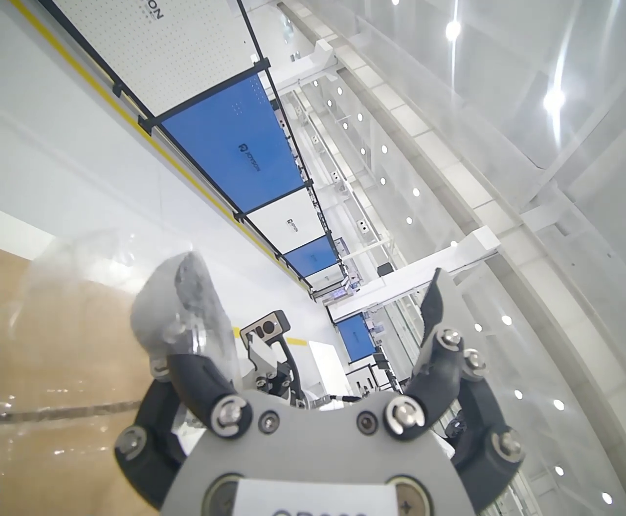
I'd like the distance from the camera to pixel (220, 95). I'd say 192 cm.
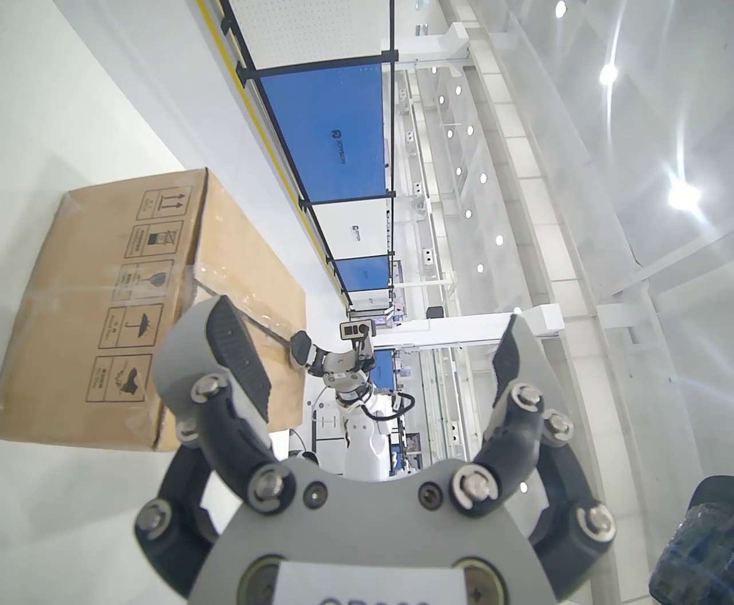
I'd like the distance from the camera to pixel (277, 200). I'd say 263 cm.
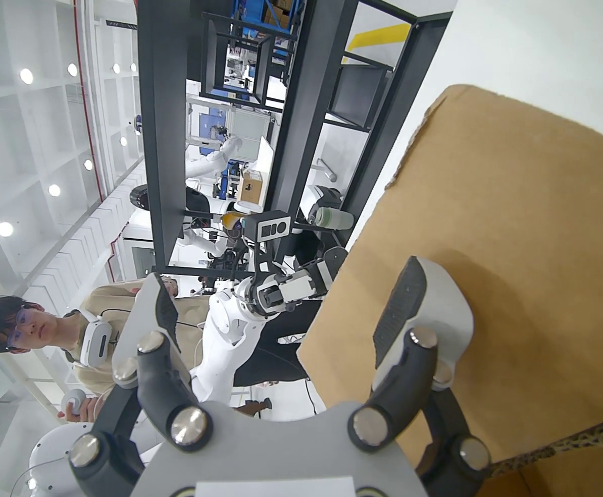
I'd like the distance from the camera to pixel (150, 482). I'd say 5 cm.
